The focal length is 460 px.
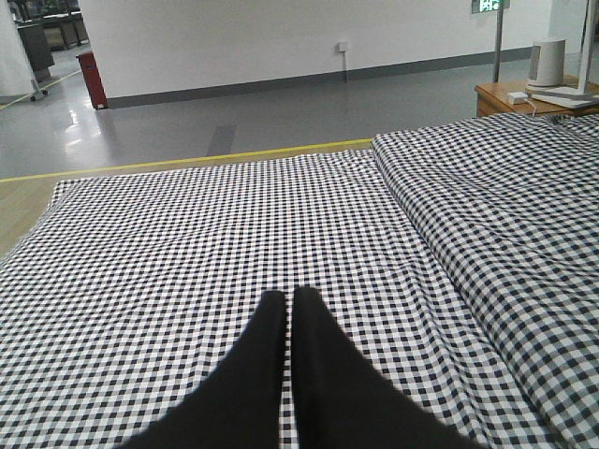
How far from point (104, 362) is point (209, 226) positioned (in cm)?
43.9

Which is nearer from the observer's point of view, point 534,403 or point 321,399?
point 321,399

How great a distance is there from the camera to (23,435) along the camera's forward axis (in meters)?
0.653

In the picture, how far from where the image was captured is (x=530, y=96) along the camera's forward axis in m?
1.715

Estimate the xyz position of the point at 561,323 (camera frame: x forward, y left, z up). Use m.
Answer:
(0.604, -0.352, -0.151)

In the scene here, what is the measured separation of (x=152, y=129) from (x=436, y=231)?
129.07 inches

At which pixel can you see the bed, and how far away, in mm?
(187, 280), 942 mm

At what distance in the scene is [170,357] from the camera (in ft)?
2.457

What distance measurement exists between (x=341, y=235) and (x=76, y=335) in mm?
552

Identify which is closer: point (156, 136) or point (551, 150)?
point (551, 150)

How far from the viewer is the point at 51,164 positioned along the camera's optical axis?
3317 millimetres

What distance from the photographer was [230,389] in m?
0.083

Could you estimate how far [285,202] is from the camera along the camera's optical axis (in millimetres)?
1204

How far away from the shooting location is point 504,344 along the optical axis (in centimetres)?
64.5

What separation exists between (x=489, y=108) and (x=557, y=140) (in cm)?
81.5

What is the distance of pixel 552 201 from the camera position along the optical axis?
2.913 ft

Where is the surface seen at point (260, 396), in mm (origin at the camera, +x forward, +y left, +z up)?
(81, 5, -33)
